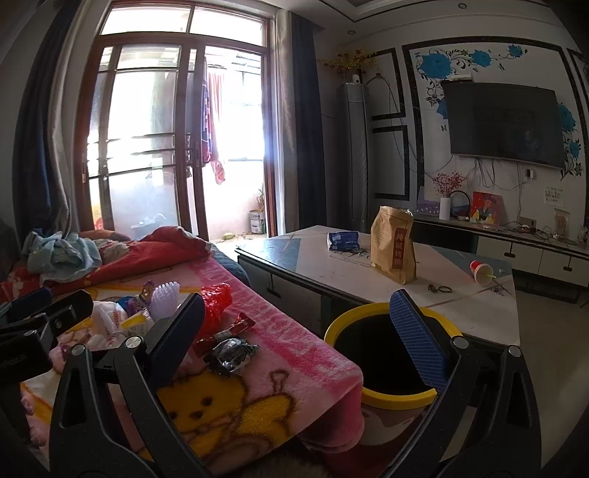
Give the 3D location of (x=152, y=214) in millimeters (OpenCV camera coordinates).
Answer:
(-1130, -159, 1554)

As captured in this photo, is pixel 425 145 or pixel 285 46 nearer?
pixel 285 46

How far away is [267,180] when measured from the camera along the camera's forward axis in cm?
217.5

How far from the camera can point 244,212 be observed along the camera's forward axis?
10.290ft

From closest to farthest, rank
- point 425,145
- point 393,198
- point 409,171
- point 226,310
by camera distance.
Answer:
point 226,310, point 425,145, point 409,171, point 393,198

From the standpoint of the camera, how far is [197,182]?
1742 millimetres

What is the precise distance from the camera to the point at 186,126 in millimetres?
1551

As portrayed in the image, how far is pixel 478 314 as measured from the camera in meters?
0.47

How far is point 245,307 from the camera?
40.6 centimetres

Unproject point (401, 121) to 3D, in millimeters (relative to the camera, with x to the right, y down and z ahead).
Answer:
(1157, -1211, 2037)

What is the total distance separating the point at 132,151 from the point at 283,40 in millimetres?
1746

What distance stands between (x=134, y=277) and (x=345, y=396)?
599 millimetres

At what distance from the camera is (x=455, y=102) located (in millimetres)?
1466

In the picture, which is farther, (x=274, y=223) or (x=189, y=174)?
(x=274, y=223)

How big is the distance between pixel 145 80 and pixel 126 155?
0.67m

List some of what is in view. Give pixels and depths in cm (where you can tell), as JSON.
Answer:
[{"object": "yellow-rimmed bin", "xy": [387, 353], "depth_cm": 46.1}, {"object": "dark wrapper", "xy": [230, 353], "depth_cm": 26.3}, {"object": "blue packet", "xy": [342, 241], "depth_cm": 112.3}, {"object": "brown paper bag", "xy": [392, 245], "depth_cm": 72.8}, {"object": "red bag", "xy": [217, 302]}, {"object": "TV", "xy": [504, 121]}]

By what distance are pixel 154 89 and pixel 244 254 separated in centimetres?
157.8

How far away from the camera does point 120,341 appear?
19.3cm
